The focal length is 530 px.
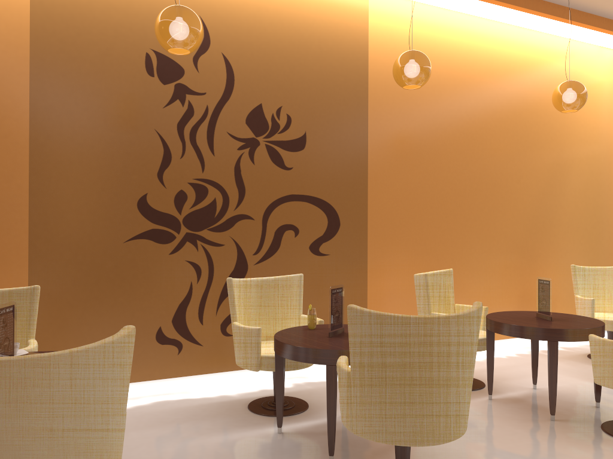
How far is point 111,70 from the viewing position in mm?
4371

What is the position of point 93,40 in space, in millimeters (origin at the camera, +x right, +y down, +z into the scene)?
(-1730, -1535, 4314)

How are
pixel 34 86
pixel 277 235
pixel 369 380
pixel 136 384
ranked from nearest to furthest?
pixel 369 380, pixel 34 86, pixel 136 384, pixel 277 235

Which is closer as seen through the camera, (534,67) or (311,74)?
(311,74)

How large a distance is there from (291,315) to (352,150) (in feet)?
6.18

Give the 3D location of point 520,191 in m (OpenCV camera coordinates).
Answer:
(2.60, -0.46, 6.44)

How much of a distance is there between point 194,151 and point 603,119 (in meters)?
5.60

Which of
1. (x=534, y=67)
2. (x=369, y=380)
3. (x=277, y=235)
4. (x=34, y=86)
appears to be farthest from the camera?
(x=534, y=67)

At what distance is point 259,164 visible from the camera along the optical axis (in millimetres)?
4947

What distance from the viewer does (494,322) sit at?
419 centimetres

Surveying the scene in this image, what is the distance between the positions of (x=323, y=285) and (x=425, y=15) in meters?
3.16

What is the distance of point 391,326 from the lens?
2495 millimetres

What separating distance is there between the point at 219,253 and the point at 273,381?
4.19 ft

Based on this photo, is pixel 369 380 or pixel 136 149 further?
pixel 136 149

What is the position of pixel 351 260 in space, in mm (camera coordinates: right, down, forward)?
(452, 313, 5386)

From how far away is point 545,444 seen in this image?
344cm

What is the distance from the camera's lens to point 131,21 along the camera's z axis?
14.6 ft

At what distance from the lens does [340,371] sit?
2.77 m

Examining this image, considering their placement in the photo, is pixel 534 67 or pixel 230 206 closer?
pixel 230 206

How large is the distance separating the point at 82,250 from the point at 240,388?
177cm

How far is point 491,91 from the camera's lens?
6.23 meters

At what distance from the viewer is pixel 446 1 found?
226 inches

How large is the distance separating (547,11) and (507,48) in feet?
1.82
